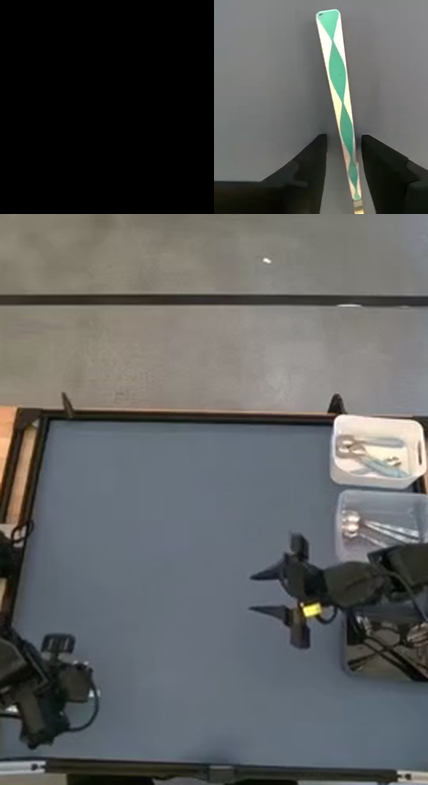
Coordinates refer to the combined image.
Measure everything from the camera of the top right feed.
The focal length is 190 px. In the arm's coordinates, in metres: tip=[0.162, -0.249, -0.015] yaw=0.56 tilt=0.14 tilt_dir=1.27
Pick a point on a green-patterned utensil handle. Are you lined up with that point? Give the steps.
Green-patterned utensil handle: at (338, 89)
Going straight down, the gripper lands at: (342, 142)
Offset right in the picture ~ -0.006 m
Offset up in the picture ~ 0.033 m
Picture right, in the arm's axes = (cos(yaw), sin(yaw)) = (cos(0.56), sin(0.56)) = (0.847, 0.531)
Picture up, in the arm's axes = (-sin(yaw), cos(yaw)) = (-0.531, 0.847)
Move = offset right * picture right + offset up * picture up = -0.006 * (0.847, 0.531) + 0.033 * (-0.531, 0.847) = (-0.023, 0.025) m
Goal = tip + move = (0.162, -0.249) + (-0.023, 0.025) = (0.139, -0.224) m
Distance to move = sqrt((-0.023)**2 + 0.025**2) = 0.034 m
Lined up (within 0.02 m)? 0.034 >= 0.02, so no
